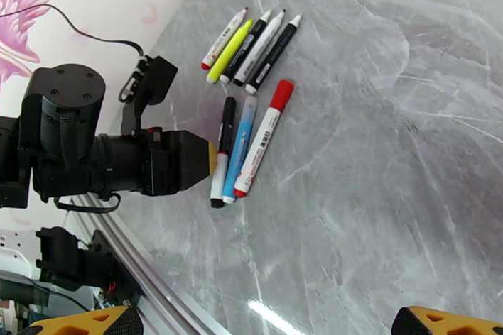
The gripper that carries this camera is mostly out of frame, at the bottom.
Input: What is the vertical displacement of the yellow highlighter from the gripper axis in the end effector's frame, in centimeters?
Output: Aligning the fingers with the yellow highlighter, as seen in the wrist camera, takes a vertical move of 8.0 cm up.
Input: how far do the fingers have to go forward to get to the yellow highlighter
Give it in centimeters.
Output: The fingertips would draw level with the yellow highlighter after a forward move of 40.9 cm.
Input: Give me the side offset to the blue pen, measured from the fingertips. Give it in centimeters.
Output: In the left-right direction, the blue pen is displaced from the claw by 2.7 cm to the left.
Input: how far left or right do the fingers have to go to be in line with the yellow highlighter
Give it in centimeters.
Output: Measured left/right from the fingertips, the yellow highlighter sits 4.5 cm to the left.
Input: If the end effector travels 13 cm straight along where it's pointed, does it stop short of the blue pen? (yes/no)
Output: Yes.
